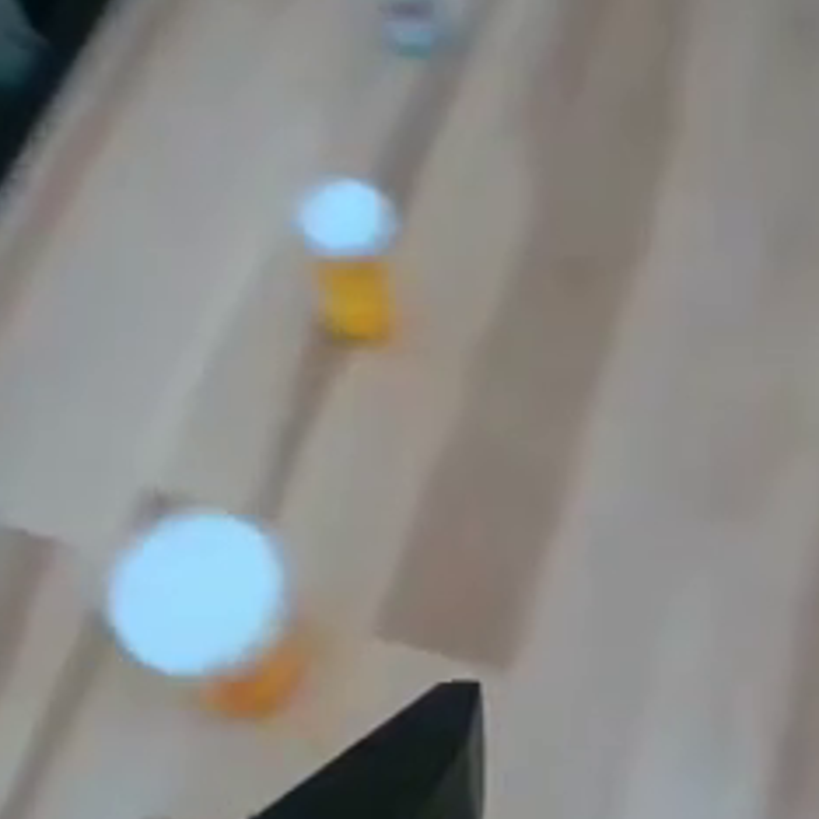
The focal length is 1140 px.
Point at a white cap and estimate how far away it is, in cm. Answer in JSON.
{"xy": [194, 600], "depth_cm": 29.8}
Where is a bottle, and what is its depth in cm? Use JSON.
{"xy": [411, 36], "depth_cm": 45.6}
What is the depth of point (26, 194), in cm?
41.9
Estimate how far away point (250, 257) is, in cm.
41.7
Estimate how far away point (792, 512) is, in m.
0.40
